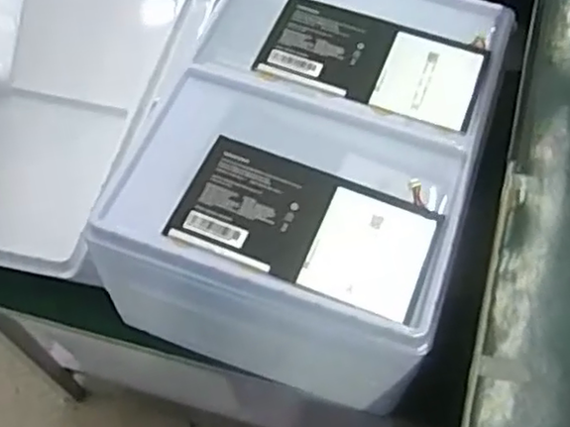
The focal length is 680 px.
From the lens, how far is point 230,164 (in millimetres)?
491

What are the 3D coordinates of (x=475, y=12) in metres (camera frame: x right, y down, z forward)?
(0.161, -0.170, 0.583)

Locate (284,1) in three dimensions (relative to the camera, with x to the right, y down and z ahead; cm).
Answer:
(-0.1, -18.1, 58.8)

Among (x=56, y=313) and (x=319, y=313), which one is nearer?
(x=319, y=313)

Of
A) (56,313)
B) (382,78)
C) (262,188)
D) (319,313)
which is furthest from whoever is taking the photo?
(56,313)

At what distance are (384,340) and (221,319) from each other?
12.0 centimetres

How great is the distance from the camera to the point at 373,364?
46.4 centimetres

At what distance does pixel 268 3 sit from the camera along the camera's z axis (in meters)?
0.588

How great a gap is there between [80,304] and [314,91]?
0.921 ft

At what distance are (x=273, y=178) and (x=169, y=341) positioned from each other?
7.15 inches

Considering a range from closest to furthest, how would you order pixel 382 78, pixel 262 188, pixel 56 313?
pixel 262 188
pixel 382 78
pixel 56 313

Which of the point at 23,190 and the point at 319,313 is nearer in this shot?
the point at 319,313

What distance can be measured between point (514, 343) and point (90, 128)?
1.383ft

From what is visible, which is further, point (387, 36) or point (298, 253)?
point (387, 36)

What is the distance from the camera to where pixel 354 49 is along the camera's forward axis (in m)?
0.557

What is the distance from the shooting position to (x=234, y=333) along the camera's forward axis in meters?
0.497

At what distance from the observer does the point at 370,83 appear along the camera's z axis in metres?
0.538

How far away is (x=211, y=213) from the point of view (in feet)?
1.537

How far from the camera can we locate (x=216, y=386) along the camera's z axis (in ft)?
3.080

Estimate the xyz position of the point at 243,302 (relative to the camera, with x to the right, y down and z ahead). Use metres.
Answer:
(-0.028, 0.060, 0.454)

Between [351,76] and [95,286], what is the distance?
0.957 ft

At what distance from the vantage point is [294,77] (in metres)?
0.541

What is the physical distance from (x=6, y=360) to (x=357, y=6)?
0.836 m
